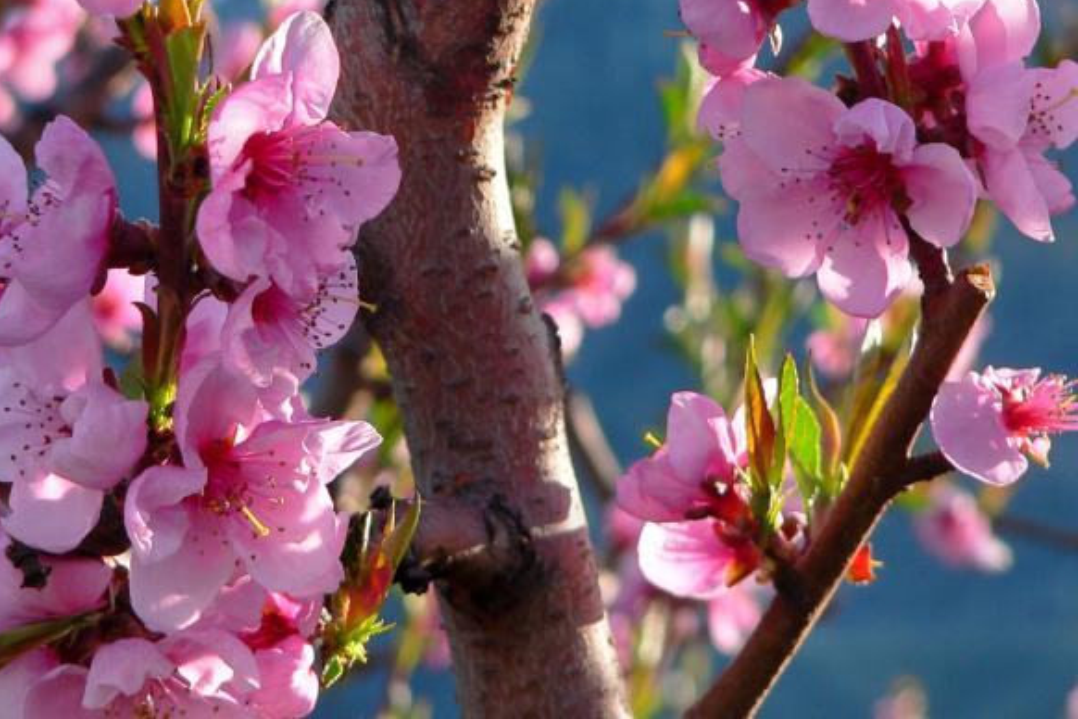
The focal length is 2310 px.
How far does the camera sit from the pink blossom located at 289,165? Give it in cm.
About 30.8 centimeters.
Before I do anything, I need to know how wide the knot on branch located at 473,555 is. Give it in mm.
About 16 millimeters across.
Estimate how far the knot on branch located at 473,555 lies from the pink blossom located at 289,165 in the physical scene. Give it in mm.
Somewhere around 91 millimeters.
